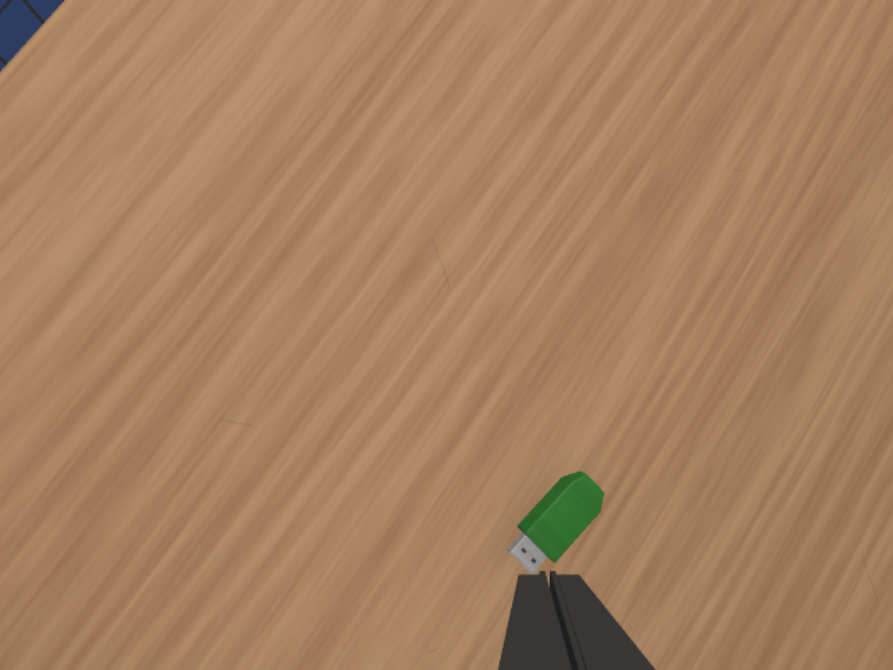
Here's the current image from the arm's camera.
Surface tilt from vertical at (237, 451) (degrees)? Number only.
90
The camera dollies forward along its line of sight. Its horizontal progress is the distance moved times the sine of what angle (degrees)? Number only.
11
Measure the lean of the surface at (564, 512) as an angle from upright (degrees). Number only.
90
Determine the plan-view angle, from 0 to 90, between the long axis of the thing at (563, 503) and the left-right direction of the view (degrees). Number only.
44
